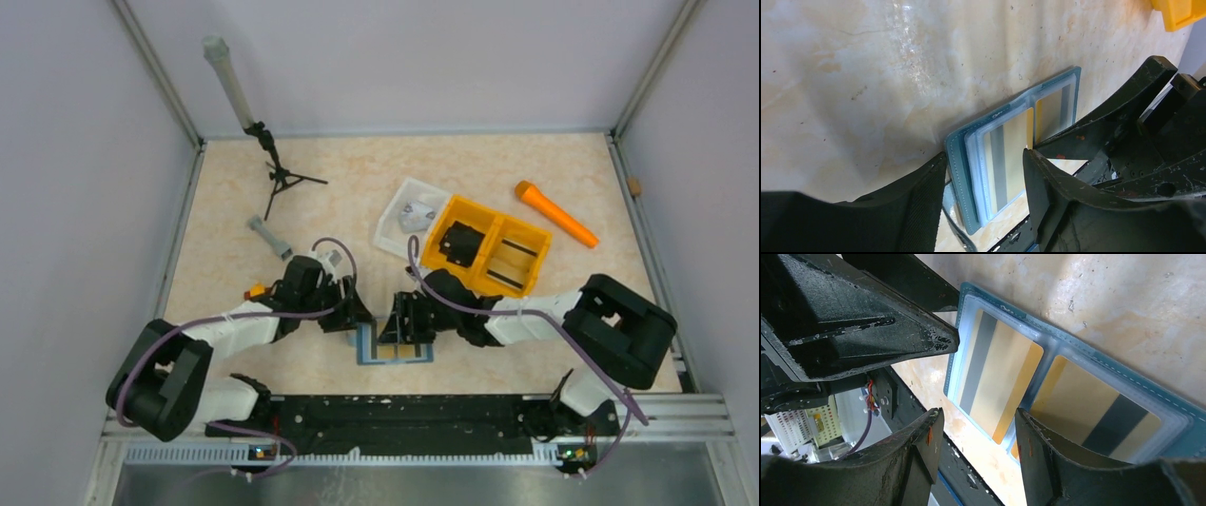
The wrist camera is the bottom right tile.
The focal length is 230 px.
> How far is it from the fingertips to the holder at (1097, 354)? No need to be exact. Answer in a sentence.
The straight-line distance between the gripper tips and the holder at (1097, 354) is 3 in.
